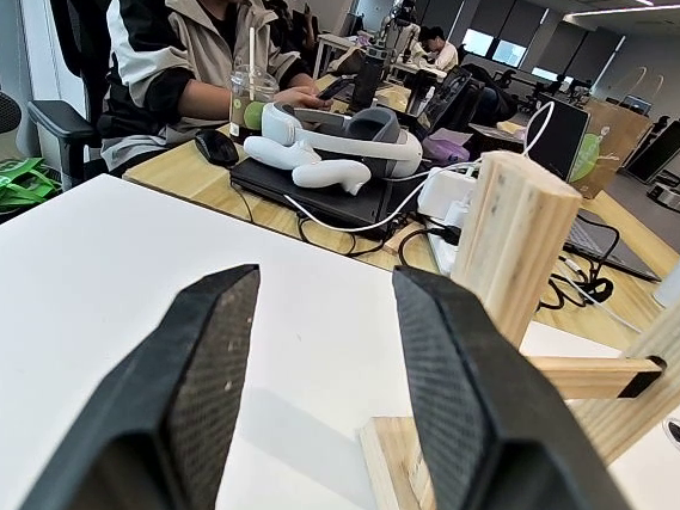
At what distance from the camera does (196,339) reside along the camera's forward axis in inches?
2.46

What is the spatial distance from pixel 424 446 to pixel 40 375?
0.948ft

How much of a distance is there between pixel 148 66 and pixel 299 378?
831mm

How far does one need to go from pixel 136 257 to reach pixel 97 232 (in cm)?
5.8

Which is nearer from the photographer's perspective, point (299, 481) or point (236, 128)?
point (299, 481)

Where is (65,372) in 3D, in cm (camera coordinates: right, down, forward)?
(-19.7, 8.4, 25.2)

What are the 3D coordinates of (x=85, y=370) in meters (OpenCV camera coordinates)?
(-0.186, 0.085, 0.257)

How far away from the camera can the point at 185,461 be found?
0.188 ft

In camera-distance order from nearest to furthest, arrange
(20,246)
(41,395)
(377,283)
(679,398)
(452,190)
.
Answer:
(679,398), (41,395), (20,246), (377,283), (452,190)

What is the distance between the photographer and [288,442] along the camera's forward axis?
10.16 inches

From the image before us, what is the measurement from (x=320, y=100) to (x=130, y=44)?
0.441 meters

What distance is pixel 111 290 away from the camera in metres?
0.325

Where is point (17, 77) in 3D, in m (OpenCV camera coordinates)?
(-1.154, -0.637, 1.260)

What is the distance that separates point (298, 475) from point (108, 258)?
27.7 centimetres

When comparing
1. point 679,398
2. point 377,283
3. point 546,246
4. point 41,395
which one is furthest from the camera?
point 377,283

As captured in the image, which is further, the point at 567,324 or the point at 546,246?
the point at 567,324

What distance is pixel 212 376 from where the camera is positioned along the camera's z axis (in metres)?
0.066

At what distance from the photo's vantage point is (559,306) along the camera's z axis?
0.561 m

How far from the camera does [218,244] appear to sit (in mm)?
428

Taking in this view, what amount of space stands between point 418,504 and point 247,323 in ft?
0.701

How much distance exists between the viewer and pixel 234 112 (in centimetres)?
69.6

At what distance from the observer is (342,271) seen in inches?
17.99

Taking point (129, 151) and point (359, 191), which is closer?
point (359, 191)
